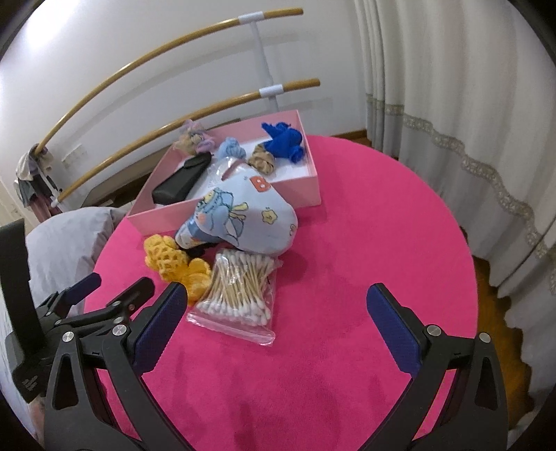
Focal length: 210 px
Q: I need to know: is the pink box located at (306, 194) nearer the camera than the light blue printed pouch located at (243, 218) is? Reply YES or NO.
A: NO.
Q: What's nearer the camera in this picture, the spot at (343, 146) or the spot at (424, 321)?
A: The spot at (424, 321).
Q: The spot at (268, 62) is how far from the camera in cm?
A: Approx. 110.9 cm.
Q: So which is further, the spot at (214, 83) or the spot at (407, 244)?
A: The spot at (214, 83).
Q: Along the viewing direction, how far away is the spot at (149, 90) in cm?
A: Approx. 103.5 cm.
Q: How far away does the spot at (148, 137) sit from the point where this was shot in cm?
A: Approx. 100.0 cm.
